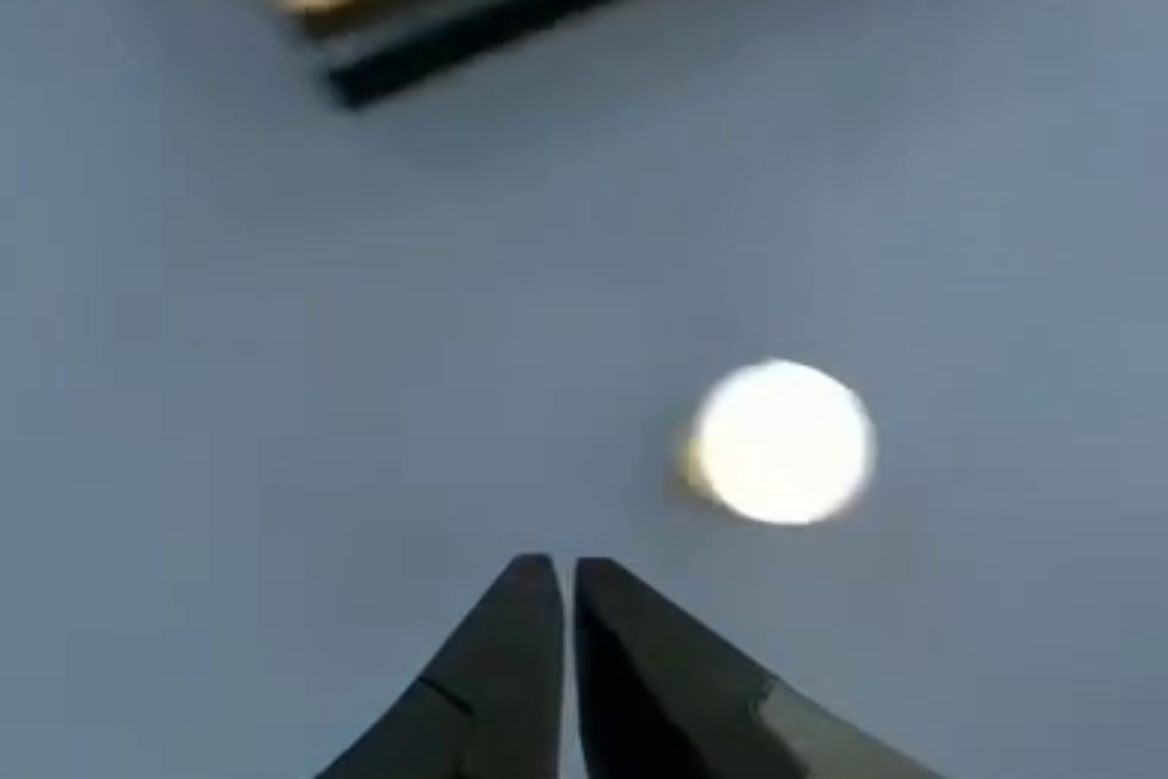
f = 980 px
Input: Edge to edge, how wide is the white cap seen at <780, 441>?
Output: 2.8 cm
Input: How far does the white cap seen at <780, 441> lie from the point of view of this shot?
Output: 15.2 cm
